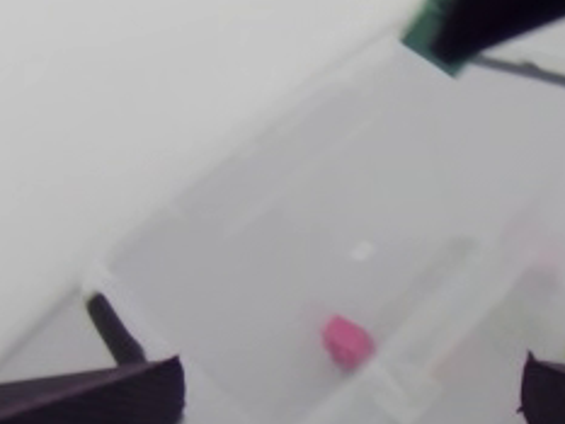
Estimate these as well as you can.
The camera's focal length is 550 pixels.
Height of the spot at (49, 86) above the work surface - 0.207 m.
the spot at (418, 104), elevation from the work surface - 0.127 m.
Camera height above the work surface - 0.330 m.
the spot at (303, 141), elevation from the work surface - 0.155 m.
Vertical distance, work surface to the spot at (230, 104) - 0.054 m.
